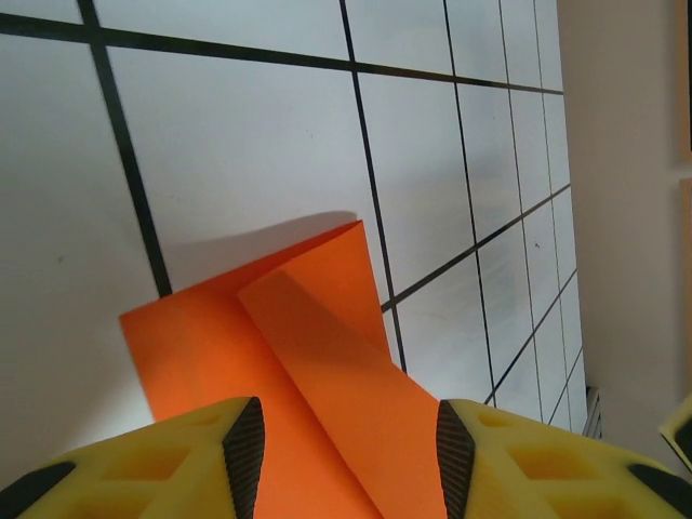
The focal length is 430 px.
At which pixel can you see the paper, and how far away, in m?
(315,369), 0.141 m

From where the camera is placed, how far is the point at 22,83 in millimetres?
85

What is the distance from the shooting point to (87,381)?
0.094m

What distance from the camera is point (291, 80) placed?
0.144 m

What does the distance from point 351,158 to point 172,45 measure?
3.05 inches

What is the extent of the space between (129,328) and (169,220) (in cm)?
2.9

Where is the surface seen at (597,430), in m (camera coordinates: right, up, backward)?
(0.360, -0.240, -0.601)

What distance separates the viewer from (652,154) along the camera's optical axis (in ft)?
1.644

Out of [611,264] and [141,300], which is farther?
[611,264]

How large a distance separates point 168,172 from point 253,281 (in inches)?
1.56

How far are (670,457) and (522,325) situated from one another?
44.8 cm

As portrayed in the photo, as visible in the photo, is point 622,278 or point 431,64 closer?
point 431,64

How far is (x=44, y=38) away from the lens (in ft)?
0.291

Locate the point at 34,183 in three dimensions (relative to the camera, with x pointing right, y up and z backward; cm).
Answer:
(-6.4, 1.6, -8.7)

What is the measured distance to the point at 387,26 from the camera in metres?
0.191

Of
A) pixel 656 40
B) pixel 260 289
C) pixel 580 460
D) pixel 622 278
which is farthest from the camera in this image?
pixel 622 278

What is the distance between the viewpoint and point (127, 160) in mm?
101

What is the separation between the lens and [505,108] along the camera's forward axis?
1.031 feet
